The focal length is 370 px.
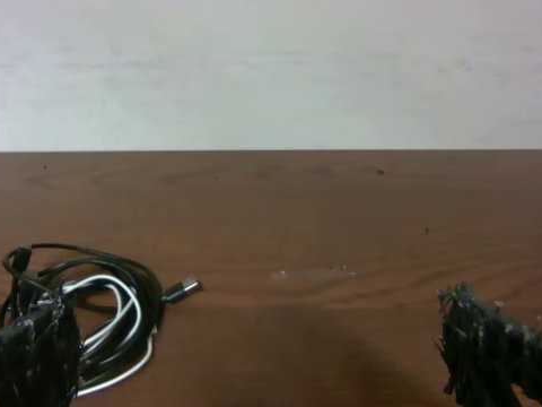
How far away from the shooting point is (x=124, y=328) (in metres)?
0.281

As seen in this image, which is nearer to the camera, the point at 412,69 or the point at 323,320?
the point at 323,320

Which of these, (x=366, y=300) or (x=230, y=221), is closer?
(x=366, y=300)

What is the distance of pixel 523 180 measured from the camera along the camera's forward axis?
52.4 centimetres

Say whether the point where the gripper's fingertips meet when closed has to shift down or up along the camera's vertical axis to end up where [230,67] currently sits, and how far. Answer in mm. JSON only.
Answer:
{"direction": "up", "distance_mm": 237}

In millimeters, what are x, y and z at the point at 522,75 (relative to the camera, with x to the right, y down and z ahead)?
(377, -193, 562)

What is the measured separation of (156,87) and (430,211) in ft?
1.395

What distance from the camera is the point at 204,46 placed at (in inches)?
20.66

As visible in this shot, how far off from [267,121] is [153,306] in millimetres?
367

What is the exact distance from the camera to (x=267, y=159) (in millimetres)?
579

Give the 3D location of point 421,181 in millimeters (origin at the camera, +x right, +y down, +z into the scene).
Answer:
(210, -31, 520)

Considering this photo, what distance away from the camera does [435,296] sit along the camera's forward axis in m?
0.334

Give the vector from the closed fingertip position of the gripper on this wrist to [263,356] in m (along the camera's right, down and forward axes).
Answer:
(-0.001, 0.082, 0.185)

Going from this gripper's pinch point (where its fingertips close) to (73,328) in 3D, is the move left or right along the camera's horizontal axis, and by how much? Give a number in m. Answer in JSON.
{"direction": "left", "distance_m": 0.048}

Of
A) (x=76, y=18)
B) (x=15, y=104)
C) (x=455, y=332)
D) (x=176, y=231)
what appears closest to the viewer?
(x=455, y=332)

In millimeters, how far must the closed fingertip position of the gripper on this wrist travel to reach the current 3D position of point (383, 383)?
209

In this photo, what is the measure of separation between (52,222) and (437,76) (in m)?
0.573

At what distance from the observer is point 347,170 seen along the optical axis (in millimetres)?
551

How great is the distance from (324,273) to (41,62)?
50.9 cm

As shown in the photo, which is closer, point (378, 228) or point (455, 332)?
point (455, 332)

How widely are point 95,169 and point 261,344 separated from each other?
16.20 inches

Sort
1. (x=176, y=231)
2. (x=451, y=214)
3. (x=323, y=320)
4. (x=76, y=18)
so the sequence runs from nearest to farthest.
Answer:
1. (x=323, y=320)
2. (x=176, y=231)
3. (x=451, y=214)
4. (x=76, y=18)

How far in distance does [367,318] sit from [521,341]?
0.254 meters

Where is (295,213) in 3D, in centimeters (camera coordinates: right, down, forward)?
(2.9, 1.2, 45.1)

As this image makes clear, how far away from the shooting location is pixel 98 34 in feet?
1.672

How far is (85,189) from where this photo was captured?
1.644ft

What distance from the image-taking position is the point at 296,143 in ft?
1.984
